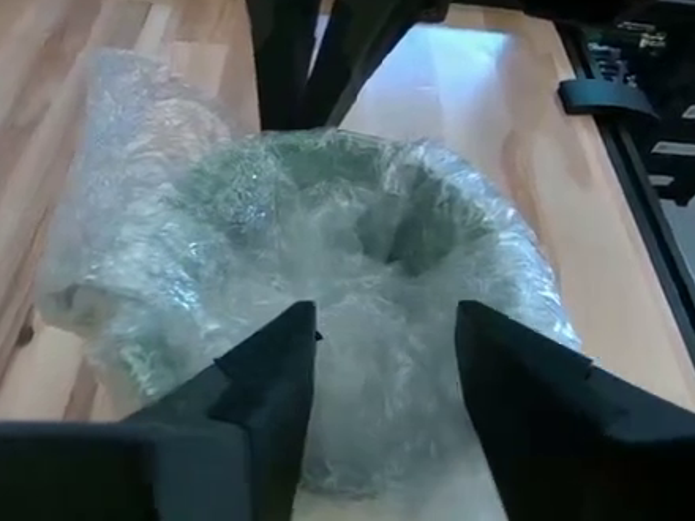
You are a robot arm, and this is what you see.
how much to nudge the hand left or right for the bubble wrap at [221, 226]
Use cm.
Should be 4.1 centimetres to the left.
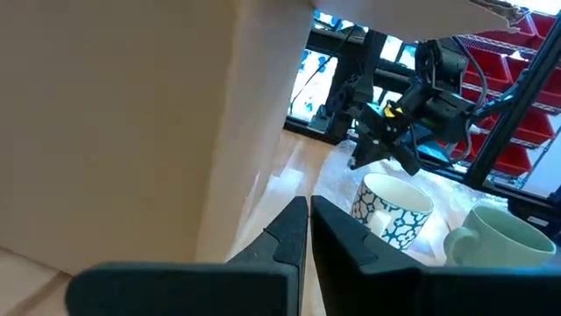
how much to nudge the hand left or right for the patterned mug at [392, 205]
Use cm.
Should be 10.5 centimetres to the right.
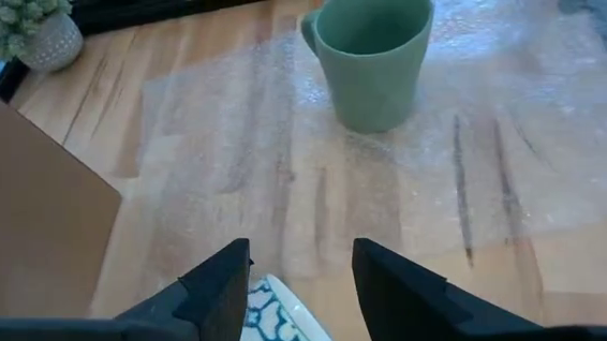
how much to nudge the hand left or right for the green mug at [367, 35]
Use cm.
Should be 7.6 centimetres to the right.
